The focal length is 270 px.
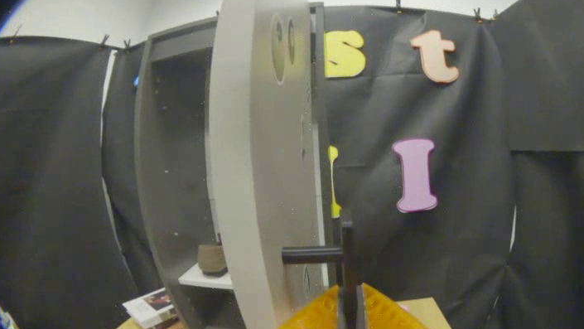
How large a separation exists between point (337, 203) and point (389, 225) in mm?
208

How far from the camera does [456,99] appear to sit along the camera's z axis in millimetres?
829

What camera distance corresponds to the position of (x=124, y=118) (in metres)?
1.058

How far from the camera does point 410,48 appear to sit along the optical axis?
2.862ft

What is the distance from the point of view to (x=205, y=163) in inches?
31.06

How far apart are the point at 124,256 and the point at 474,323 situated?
5.477 ft

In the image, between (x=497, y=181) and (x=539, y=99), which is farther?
(x=497, y=181)

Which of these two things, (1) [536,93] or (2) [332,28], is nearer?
(1) [536,93]

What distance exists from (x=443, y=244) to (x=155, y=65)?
43.23 inches

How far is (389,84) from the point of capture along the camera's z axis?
2.920 feet

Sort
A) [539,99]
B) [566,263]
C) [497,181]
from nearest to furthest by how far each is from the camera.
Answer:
[566,263]
[539,99]
[497,181]

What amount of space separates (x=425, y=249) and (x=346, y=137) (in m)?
0.550

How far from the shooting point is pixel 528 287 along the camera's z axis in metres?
0.618

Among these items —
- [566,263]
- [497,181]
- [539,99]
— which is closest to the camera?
[566,263]

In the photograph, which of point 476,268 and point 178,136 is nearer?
point 178,136

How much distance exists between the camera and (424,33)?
85.6cm

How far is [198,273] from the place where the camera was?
576 millimetres

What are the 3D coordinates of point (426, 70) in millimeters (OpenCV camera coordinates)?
(468, -411, 856)

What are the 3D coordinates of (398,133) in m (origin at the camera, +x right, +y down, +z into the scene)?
(0.363, -0.132, 0.882)

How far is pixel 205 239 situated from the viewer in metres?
0.723

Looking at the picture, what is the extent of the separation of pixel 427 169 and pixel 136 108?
883 millimetres

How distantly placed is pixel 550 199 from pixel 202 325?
1.156 metres

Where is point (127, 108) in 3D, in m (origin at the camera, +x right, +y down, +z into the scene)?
(-0.771, -0.311, 1.059)
